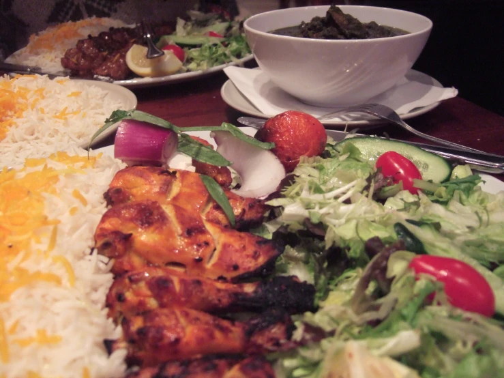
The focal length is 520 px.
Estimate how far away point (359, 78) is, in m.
0.354
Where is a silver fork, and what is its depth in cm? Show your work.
Pixel: (395, 120)
Edge pixels: (318, 117), (485, 153)
Apparent span = sqrt((485 - 318)^2 + (153 - 117)^2) = 171 px
Physical span: about 11.5 cm
Distance from the camera = focal length * physical span / apparent span = 520 * 11.5 / 171 = 35.0 cm
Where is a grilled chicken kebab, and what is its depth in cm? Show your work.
Pixel: (193, 277)
Edge pixels: (119, 172), (260, 375)
Apparent span = sqrt((260 - 119)^2 + (375 - 172)^2) = 247 px
Physical span: about 10.7 cm
Distance from the camera = focal length * physical span / apparent span = 520 * 10.7 / 247 = 22.5 cm
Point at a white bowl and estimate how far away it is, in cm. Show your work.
Pixel: (335, 56)
Edge pixels: (255, 56), (420, 52)
Apparent span = sqrt((420 - 255)^2 + (56 - 52)^2) = 165 px
Physical span: about 11.5 cm
Distance from the camera = focal length * physical span / apparent span = 520 * 11.5 / 165 = 36.2 cm
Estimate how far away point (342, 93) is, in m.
0.365
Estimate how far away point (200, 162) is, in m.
0.280
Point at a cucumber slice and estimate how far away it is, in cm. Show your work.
Pixel: (409, 151)
Edge pixels: (344, 139), (450, 170)
Apparent span = sqrt((450 - 344)^2 + (170 - 139)^2) = 110 px
Physical span: about 6.4 cm
Distance from the camera = focal length * physical span / apparent span = 520 * 6.4 / 110 = 30.3 cm
